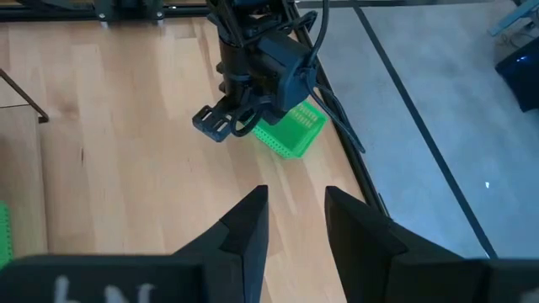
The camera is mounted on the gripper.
the green basket @ (289, 137) fingertip range (mm) = 435
